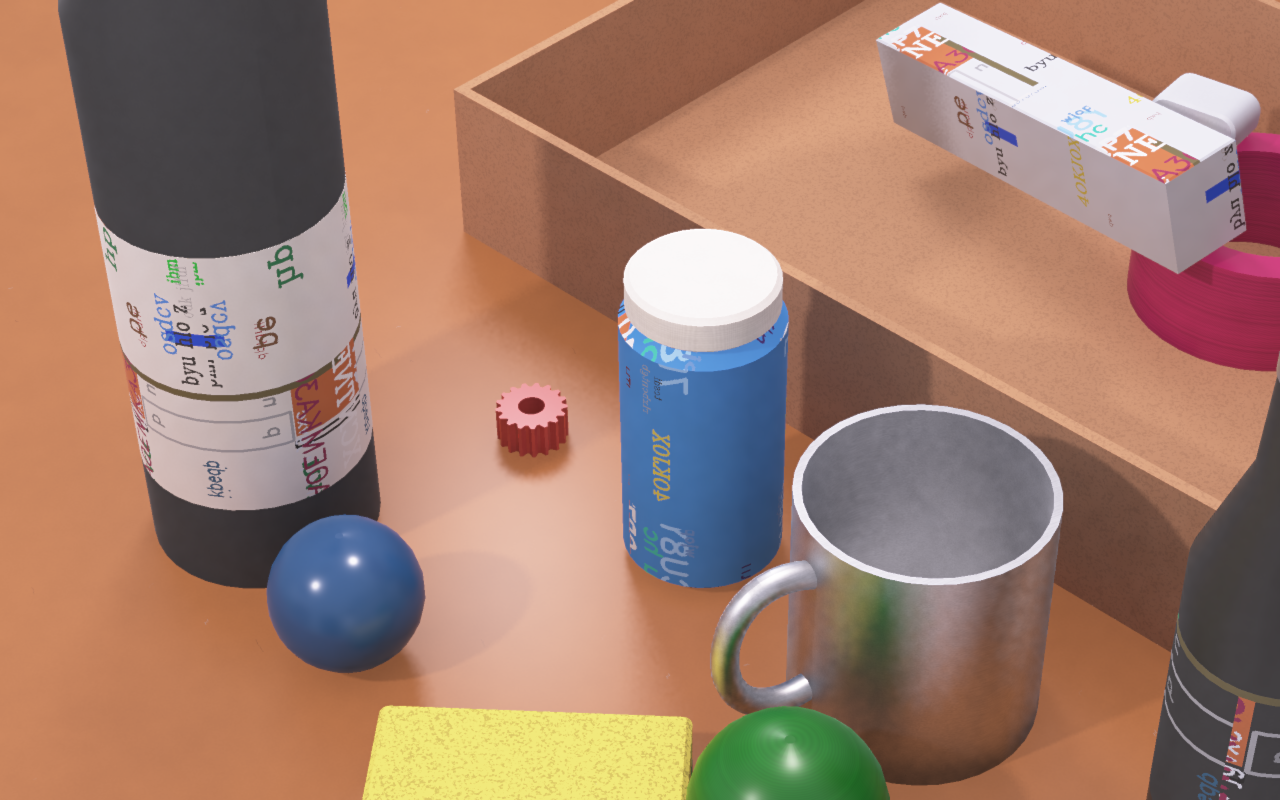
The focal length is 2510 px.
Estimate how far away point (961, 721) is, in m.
0.851
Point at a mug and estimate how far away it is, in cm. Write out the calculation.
Position in the image: (902, 636)
Edge pixels: (791, 530), (1044, 649)
Span in the image = sqrt((1044 - 791)^2 + (649 - 530)^2) = 280 px
Real span: about 9.8 cm
Distance from the camera = focal length * real span / span in the image = 2510 * 9.8 / 280 = 87.8 cm
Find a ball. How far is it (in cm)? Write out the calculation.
Position in the image: (345, 594)
Edge pixels: (267, 594), (424, 594)
Span in the image = 424 - 267 = 157 px
Real span: about 5.5 cm
Distance from the camera = focal length * real span / span in the image = 2510 * 5.5 / 157 = 87.9 cm
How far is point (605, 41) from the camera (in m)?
1.128
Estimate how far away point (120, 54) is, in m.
0.803
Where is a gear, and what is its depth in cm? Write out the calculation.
Position in the image: (532, 420)
Edge pixels: (496, 421), (567, 418)
Span in the image = sqrt((567 - 496)^2 + (421 - 418)^2) = 71 px
Real span: about 2.8 cm
Distance from the camera = focal length * real span / span in the image = 2510 * 2.8 / 71 = 99.0 cm
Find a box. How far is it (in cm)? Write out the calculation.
Position in the image: (1065, 136)
Edge pixels: (1029, 194), (1093, 74)
Span in the image = sqrt((1093 - 1029)^2 + (194 - 74)^2) = 136 px
Real span: about 5.7 cm
Distance from the camera = focal length * real span / span in the image = 2510 * 5.7 / 136 = 105.2 cm
